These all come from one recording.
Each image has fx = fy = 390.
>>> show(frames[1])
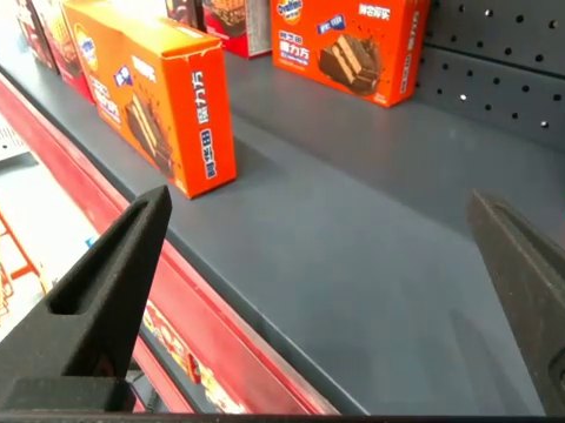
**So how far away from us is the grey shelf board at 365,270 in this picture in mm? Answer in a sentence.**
The grey shelf board at 365,270 sits 238mm from the camera.

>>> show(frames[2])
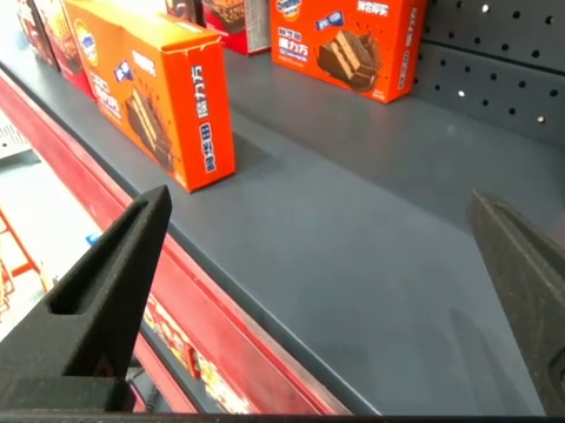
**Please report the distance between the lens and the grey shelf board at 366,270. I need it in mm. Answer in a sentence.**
Along the camera's viewing axis, the grey shelf board at 366,270 is 237mm out.

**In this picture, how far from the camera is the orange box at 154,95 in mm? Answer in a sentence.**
Looking through the camera, the orange box at 154,95 is about 264mm away.

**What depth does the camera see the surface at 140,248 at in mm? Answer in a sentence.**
The surface at 140,248 lies at roughly 99mm from the camera.

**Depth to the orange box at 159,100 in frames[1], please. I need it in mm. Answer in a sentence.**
The camera depth at the orange box at 159,100 in frames[1] is 254mm.

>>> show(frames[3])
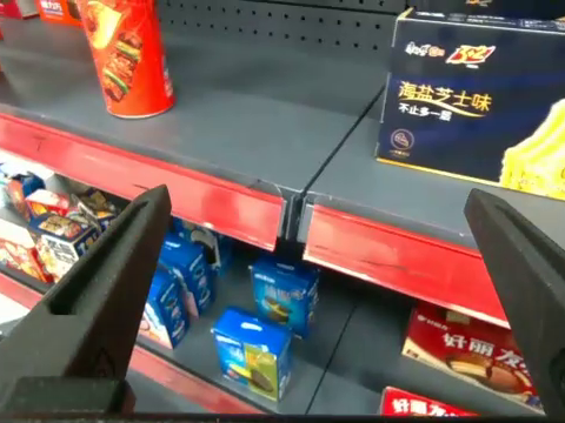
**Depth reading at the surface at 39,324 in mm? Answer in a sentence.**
The range from the camera to the surface at 39,324 is 74mm.

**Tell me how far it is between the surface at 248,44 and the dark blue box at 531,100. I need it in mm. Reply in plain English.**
Straight-line distance, the surface at 248,44 to the dark blue box at 531,100: 400mm.

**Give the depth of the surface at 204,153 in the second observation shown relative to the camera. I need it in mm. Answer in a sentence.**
The surface at 204,153 in the second observation shown lies at roughly 279mm from the camera.

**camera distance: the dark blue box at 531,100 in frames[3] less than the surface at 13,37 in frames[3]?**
Yes.

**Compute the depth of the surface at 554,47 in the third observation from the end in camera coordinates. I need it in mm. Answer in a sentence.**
Looking through the camera, the surface at 554,47 in the third observation from the end is about 298mm away.

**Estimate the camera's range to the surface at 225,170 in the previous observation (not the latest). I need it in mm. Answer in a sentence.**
The range from the camera to the surface at 225,170 in the previous observation (not the latest) is 296mm.

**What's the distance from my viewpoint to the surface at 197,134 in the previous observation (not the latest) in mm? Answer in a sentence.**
The depth of the surface at 197,134 in the previous observation (not the latest) is 269mm.

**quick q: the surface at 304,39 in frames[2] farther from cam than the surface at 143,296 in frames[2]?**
Yes.

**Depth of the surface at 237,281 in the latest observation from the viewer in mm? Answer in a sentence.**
From where the picture was taken, the surface at 237,281 in the latest observation is about 734mm away.

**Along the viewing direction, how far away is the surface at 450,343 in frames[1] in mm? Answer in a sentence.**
The picture puts the surface at 450,343 in frames[1] at a depth of 203mm.

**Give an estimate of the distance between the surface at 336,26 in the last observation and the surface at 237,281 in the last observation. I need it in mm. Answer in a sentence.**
The distance from the surface at 336,26 in the last observation to the surface at 237,281 in the last observation is 469mm.

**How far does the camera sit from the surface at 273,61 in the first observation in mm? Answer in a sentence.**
The surface at 273,61 in the first observation is at a depth of 486mm.

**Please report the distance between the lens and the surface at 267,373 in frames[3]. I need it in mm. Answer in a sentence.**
The distance from the camera to the surface at 267,373 in frames[3] is 534mm.

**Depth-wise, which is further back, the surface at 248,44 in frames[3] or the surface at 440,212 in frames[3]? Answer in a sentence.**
Of the surface at 248,44 in frames[3] and the surface at 440,212 in frames[3], the more remote from the camera is the surface at 248,44 in frames[3].

